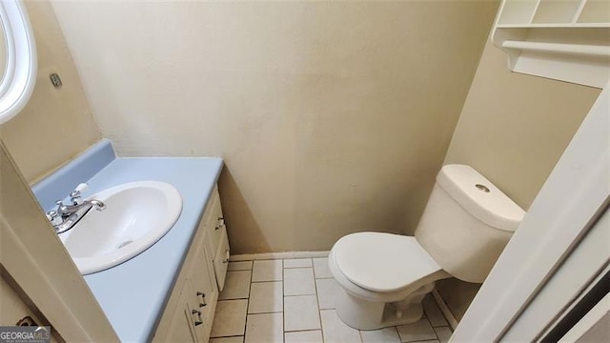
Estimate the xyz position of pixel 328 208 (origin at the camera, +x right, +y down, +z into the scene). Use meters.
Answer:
(0.14, 0.23, 1.55)

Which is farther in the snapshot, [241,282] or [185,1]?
[241,282]

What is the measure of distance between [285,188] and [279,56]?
0.70 meters

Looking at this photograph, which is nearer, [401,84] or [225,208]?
[401,84]

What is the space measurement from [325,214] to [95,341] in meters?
1.29

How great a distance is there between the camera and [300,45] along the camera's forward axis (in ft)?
3.62

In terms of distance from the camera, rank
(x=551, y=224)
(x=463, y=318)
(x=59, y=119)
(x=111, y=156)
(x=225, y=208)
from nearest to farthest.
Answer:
(x=551, y=224)
(x=463, y=318)
(x=59, y=119)
(x=111, y=156)
(x=225, y=208)

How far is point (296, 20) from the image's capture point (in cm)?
106

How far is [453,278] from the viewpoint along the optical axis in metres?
1.37

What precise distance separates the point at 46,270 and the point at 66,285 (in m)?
0.04

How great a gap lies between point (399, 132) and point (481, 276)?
0.74 metres

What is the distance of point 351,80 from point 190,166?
0.89 m

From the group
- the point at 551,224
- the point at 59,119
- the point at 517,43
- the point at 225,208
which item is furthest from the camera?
the point at 225,208

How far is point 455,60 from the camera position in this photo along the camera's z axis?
1180 mm

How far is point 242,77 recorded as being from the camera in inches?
45.3

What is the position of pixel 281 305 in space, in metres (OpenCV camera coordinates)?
(-0.13, 0.77, 1.45)

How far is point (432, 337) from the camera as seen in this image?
4.40 feet

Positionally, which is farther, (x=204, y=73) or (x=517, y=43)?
(x=204, y=73)

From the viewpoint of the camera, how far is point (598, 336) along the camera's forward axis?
0.35 metres

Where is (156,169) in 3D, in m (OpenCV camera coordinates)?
(-0.72, -0.01, 1.22)

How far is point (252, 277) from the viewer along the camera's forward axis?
1.61 meters

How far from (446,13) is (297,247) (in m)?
1.49

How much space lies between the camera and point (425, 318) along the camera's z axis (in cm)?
143
